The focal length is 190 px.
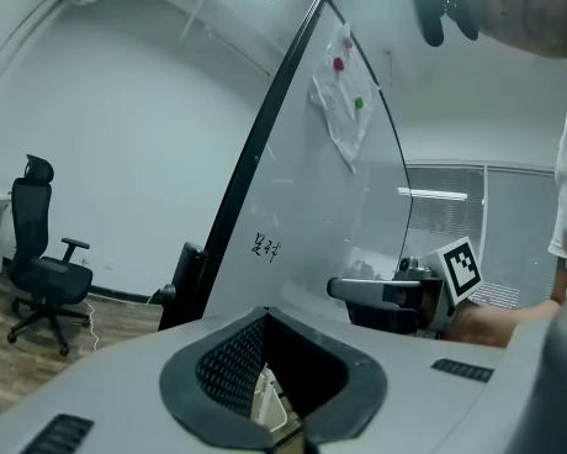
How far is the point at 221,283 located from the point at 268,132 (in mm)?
187

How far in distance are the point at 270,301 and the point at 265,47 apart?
290.7 cm

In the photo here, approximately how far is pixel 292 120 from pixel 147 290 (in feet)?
7.579

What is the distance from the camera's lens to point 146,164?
1.501 m

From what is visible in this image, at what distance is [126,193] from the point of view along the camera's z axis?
4.652 feet

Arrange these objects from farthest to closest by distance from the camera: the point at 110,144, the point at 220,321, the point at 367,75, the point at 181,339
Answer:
the point at 110,144
the point at 367,75
the point at 220,321
the point at 181,339

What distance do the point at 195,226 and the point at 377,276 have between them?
6.292 feet

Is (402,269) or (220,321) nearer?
(220,321)

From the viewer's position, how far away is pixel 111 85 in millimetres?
1047

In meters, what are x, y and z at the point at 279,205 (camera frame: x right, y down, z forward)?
(-0.006, -0.029, 0.245)

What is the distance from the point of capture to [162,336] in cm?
6.5

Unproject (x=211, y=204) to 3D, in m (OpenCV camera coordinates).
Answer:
(-0.859, -0.270, 2.102)

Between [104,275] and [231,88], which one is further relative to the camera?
[231,88]

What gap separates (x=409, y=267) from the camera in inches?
9.35

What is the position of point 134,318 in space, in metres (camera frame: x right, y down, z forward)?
(-1.431, 0.935, 1.404)

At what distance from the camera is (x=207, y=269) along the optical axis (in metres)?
0.185

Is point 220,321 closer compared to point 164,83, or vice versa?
point 220,321

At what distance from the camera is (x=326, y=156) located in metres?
0.303

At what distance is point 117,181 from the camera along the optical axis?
1.339m

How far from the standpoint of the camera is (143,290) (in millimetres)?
1693

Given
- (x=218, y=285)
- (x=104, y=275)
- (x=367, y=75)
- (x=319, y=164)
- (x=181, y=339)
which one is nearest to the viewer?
(x=181, y=339)

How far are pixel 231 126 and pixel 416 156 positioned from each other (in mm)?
2156

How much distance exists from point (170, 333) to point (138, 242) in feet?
6.867
